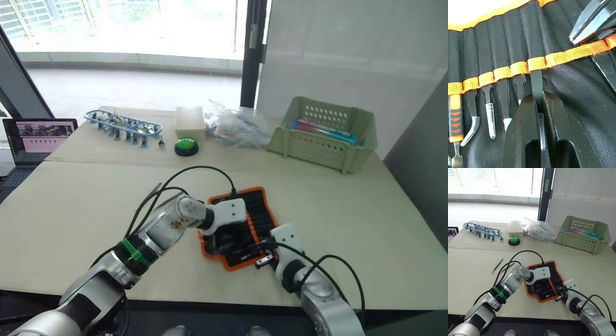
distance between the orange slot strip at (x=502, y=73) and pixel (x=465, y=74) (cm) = 3.5
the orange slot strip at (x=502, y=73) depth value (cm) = 11.0
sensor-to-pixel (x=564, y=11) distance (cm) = 12.3
